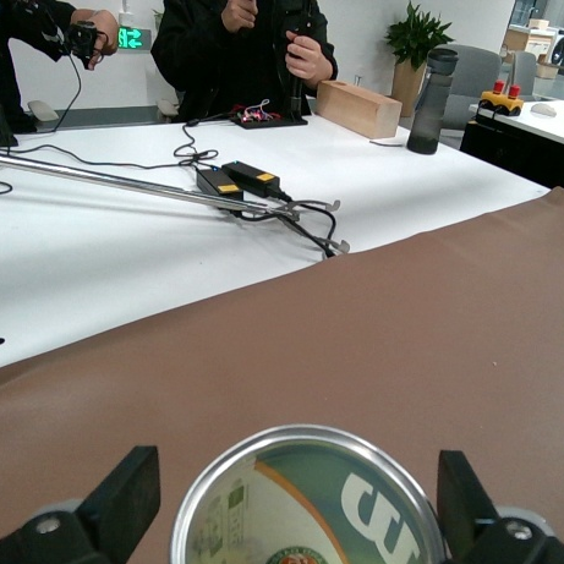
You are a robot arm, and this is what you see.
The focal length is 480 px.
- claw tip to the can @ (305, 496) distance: 1 cm
